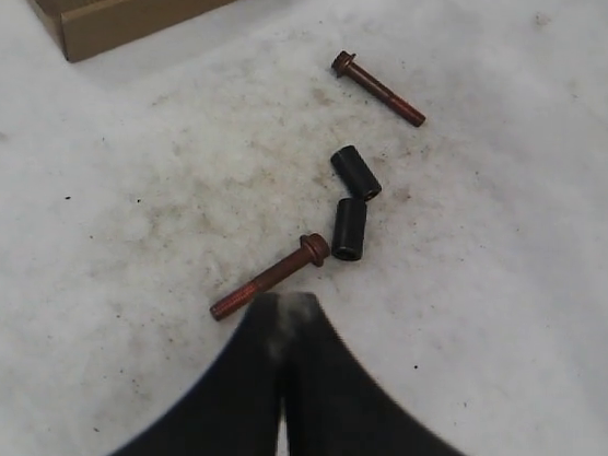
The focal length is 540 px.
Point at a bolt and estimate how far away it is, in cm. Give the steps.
Position in the image: (269, 277)
Edge pixels: (213, 304), (326, 242)
Span in the image = sqrt((326 - 213)^2 + (304 - 242)^2) = 129 px
Physical span ≈ 7.2 cm
Distance from the camera = focal length * physical span / span in the image = 540 * 7.2 / 129 = 30.1 cm
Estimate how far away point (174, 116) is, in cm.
33.9
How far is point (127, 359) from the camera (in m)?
0.270
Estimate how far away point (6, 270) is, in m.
0.278
